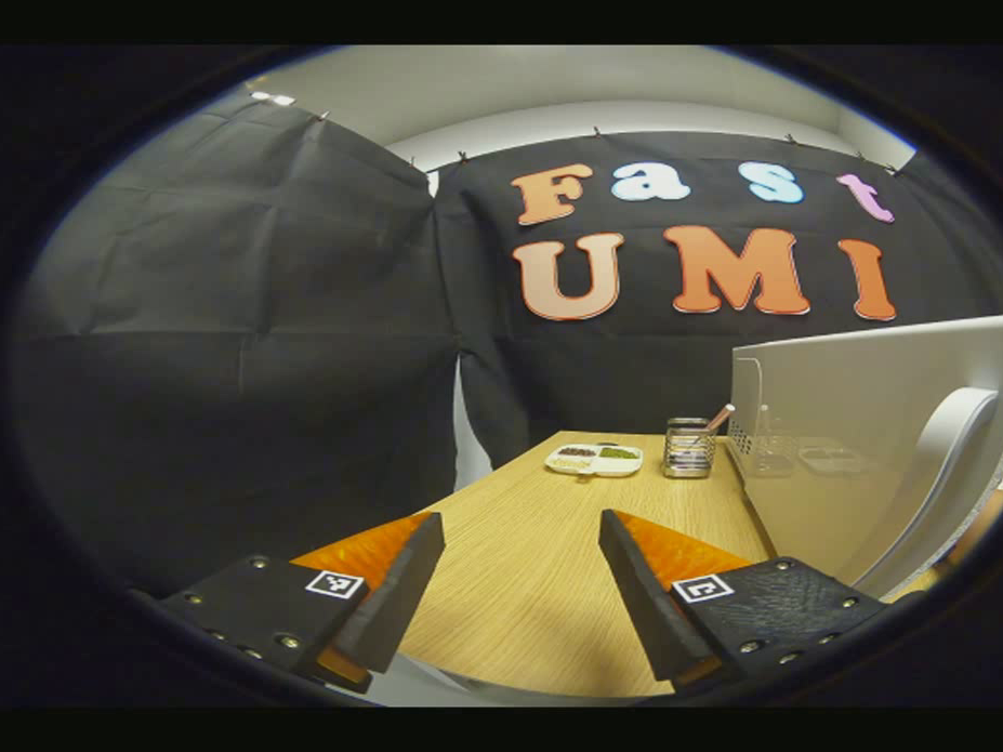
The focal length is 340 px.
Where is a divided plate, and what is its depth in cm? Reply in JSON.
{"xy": [593, 458], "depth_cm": 59.2}
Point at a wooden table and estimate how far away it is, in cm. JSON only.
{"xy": [535, 592], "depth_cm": 23.2}
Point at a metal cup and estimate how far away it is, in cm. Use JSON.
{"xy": [689, 448], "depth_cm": 48.8}
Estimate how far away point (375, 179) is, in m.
0.94
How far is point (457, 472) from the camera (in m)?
1.08
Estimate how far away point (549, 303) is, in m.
0.98
